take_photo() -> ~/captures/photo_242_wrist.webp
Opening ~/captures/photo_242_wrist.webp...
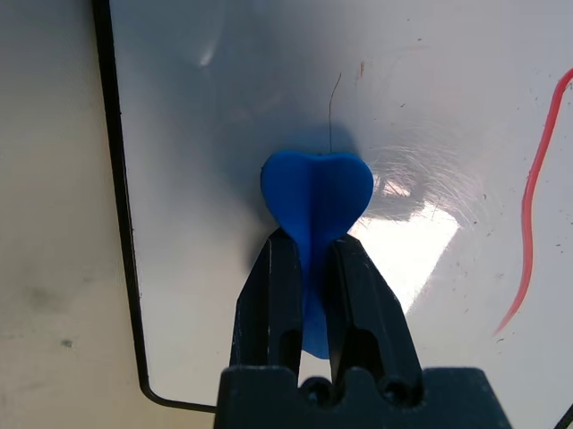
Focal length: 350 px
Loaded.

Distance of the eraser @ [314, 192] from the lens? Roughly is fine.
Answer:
Along the camera's viewing axis, the eraser @ [314, 192] is 113 millimetres out.
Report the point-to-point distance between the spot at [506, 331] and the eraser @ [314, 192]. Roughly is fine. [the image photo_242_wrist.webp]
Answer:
The direct distance between the spot at [506, 331] and the eraser @ [314, 192] works out to 125 millimetres.
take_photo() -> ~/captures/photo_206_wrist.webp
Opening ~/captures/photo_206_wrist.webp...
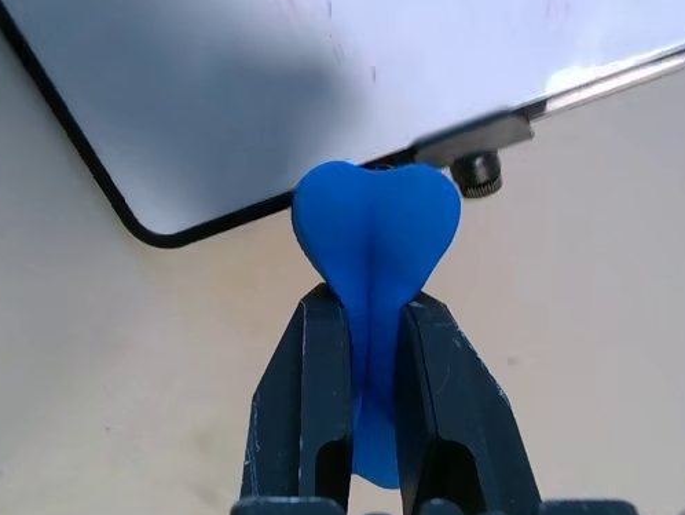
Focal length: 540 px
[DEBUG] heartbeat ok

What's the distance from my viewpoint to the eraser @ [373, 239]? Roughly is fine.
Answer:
The estimated depth of the eraser @ [373, 239] from the camera is 110 millimetres.
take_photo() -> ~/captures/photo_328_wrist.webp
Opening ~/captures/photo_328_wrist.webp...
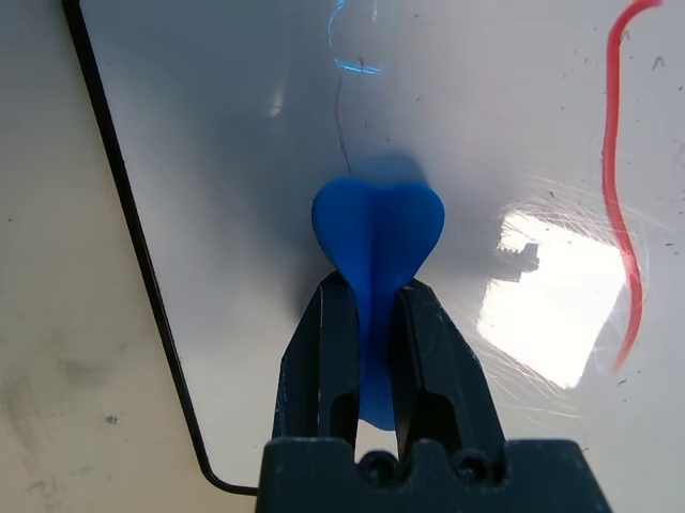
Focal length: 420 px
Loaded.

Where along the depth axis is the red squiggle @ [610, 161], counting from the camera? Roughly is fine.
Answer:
Seen from the camera, the red squiggle @ [610, 161] lies at a depth of 121 millimetres.
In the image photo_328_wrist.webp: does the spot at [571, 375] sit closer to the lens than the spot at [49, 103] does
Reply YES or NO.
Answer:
NO.
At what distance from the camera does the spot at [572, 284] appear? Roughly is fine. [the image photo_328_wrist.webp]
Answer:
The spot at [572, 284] sits 138 millimetres from the camera.
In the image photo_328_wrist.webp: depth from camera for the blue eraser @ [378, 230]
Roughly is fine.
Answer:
The z-distance from the camera to the blue eraser @ [378, 230] is 112 millimetres.
